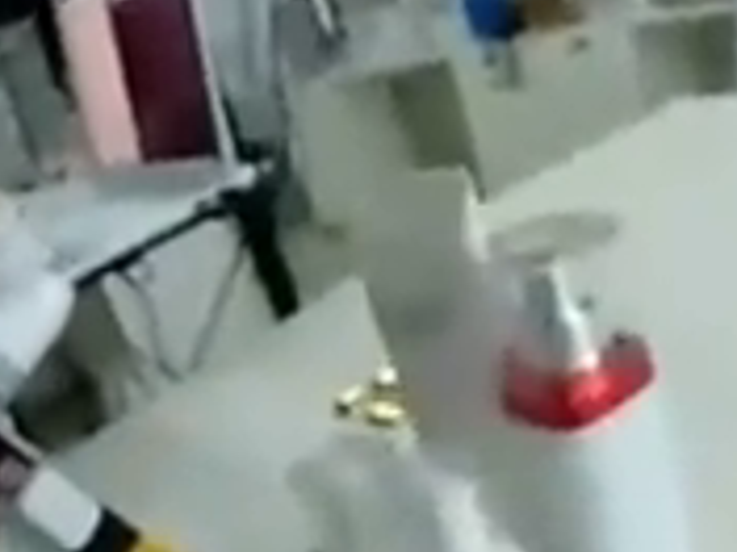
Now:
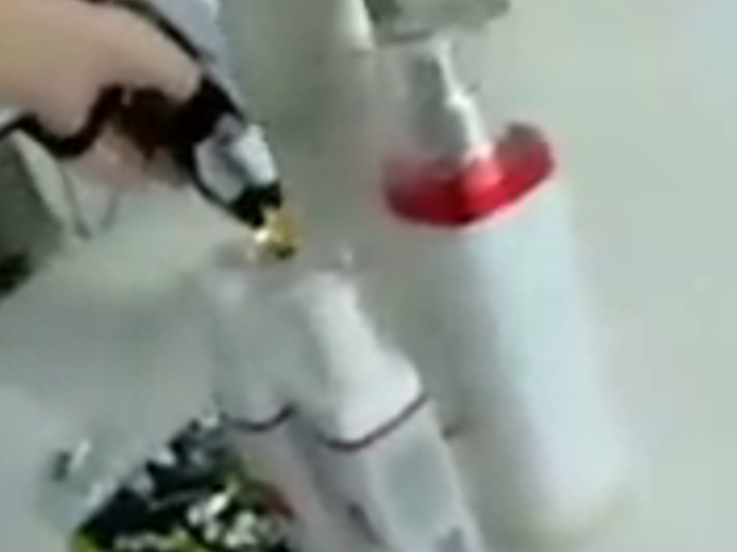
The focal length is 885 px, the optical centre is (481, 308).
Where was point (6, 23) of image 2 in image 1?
moved
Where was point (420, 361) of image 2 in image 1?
[529, 548]
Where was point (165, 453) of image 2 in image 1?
out of view
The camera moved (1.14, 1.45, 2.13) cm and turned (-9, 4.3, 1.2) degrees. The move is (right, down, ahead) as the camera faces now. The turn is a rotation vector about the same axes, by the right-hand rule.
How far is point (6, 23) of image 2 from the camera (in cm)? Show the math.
Same point in image 1: it moved, so can't triangulate
Depth ≈ 33.3 cm
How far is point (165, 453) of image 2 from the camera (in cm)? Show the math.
Same point in image 1: out of view, so can't triangulate
Depth ≈ 37.0 cm
